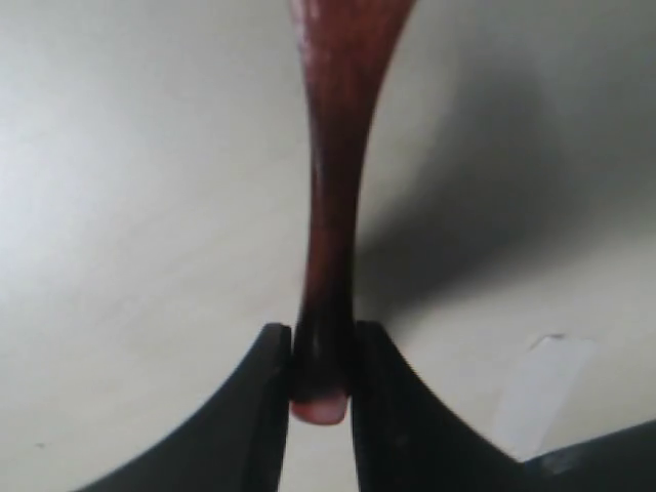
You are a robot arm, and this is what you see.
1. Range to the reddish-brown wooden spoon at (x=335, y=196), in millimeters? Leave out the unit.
91
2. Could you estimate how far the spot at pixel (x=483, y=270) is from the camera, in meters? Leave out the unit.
0.128
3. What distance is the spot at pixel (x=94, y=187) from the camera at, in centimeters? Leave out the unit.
11.2
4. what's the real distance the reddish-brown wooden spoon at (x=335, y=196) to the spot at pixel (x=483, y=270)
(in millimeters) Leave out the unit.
55
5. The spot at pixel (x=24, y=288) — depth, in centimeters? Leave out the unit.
13.0
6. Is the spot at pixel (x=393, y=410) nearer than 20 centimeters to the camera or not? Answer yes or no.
yes
